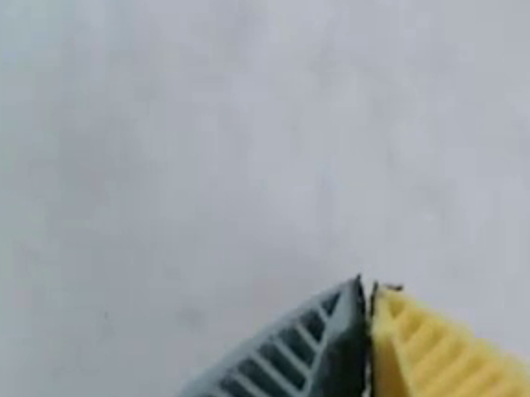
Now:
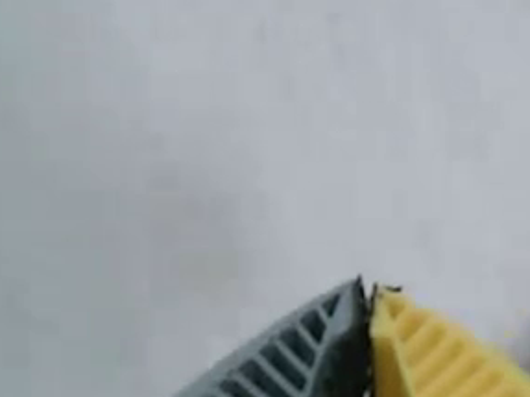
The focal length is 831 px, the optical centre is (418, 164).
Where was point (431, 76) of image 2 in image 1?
[506, 176]
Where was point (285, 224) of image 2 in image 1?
hidden
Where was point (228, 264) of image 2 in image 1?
out of view
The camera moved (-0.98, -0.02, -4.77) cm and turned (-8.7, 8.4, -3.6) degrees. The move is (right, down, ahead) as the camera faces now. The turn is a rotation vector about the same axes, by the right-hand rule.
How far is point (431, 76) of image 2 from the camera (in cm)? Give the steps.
Same point in image 1: (506, 176)
Lens distortion: small
Corrected for the turn = (506, 176) rotated by (8.7, -8.4, 3.6) degrees = (387, 51)
Disparity in x = 387 - 431 = -44 px
Pixels from centre = 387 - 418 = -31 px
Depth = (focal length * move right - pixels from centre * move ahead) / disparity = (831 * (-0.98) - (-31) * (-4.77)) / (-44) = (-814.38 - 147.87) / (-44) = -962.25 / (-44) = 21.9 cm
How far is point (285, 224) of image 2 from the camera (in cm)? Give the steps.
Same point in image 1: hidden, so can't triangulate
Depth: about 21.7 cm
